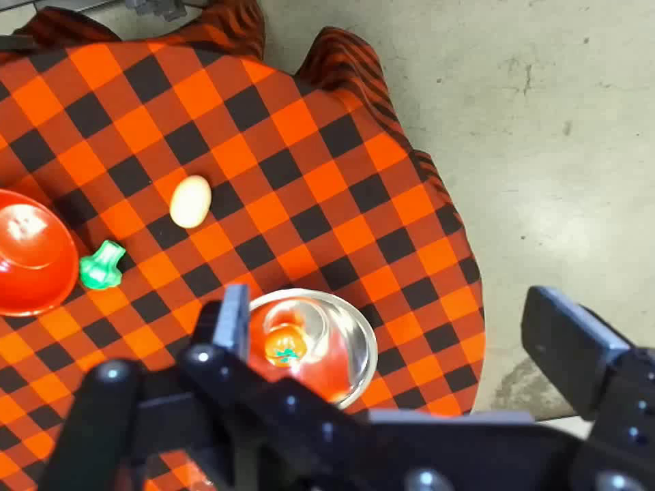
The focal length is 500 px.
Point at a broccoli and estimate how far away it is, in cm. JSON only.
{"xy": [102, 266], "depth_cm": 58.9}
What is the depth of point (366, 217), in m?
0.614
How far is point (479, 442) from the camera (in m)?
0.091
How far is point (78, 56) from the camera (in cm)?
53.3
